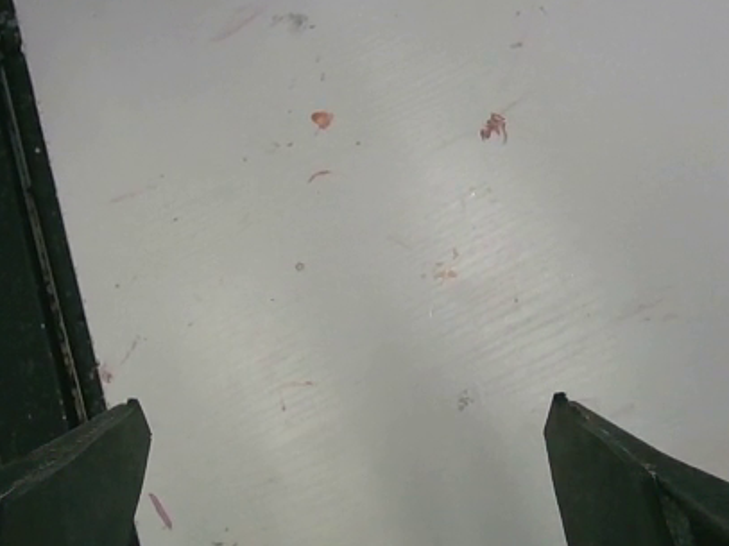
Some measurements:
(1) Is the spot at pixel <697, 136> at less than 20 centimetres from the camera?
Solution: no
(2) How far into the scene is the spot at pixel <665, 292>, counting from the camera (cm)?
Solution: Looks like 29 centimetres.
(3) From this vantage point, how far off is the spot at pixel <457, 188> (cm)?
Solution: Its depth is about 34 centimetres.
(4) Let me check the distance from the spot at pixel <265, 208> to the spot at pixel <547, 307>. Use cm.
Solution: It's about 15 centimetres.
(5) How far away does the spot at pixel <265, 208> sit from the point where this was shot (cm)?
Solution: 37 centimetres.
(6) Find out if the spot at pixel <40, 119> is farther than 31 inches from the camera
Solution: no
